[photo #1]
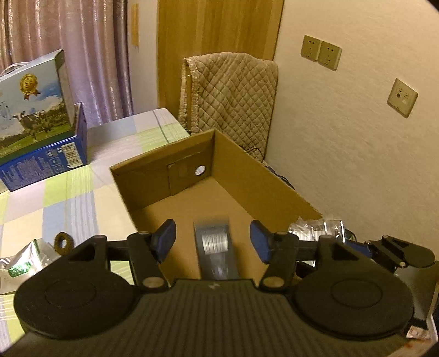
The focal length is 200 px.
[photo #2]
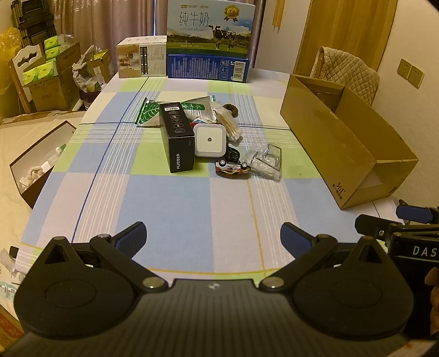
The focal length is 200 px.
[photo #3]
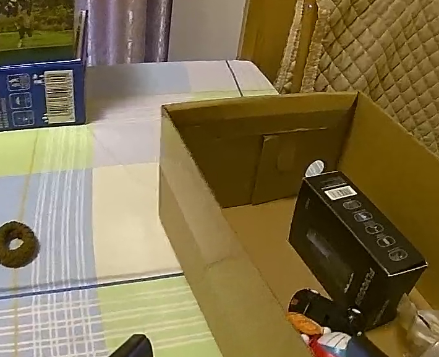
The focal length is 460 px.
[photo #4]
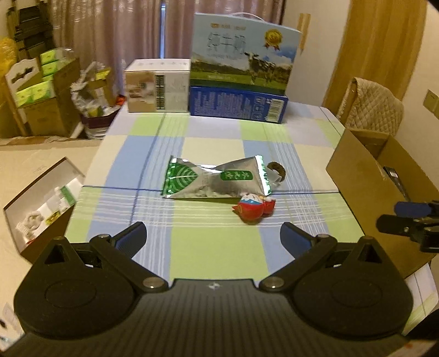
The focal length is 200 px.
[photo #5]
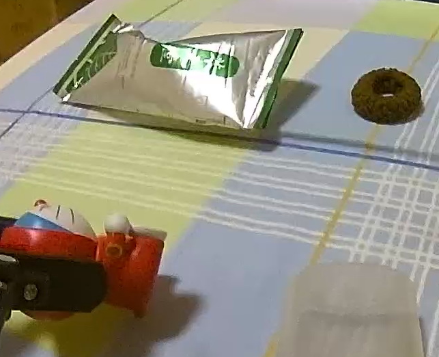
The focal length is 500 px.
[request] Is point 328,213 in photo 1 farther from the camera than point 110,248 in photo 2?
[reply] Yes
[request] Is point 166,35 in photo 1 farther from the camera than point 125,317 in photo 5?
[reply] Yes
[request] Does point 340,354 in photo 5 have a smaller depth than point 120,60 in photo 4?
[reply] Yes
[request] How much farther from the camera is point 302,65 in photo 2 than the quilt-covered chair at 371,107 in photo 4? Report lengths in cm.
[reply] 12.0 centimeters
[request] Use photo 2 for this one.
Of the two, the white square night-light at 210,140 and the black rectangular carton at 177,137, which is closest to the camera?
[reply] The black rectangular carton
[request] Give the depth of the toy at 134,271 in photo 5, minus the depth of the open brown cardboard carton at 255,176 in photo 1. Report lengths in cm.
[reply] -15.6 centimeters
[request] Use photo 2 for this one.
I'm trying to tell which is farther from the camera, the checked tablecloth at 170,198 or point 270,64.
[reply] Point 270,64
